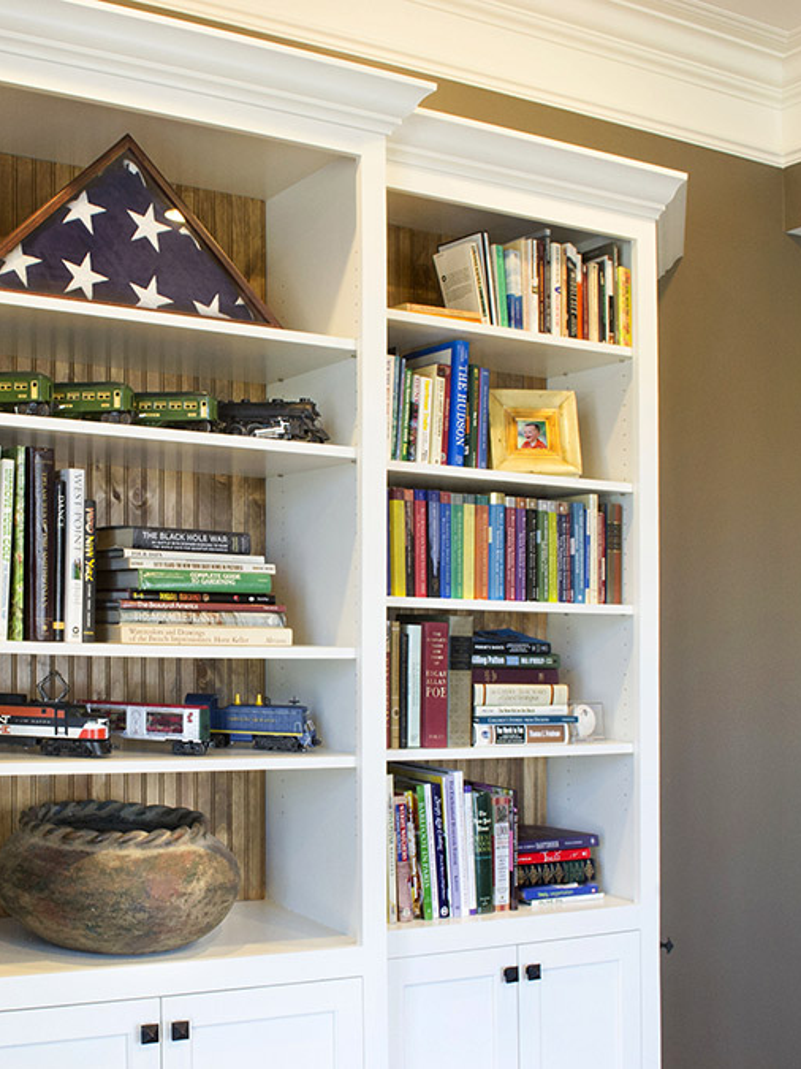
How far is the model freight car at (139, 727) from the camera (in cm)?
243.9
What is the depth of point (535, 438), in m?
2.92
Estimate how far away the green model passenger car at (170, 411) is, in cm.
242.2
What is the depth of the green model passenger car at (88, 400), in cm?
236.5
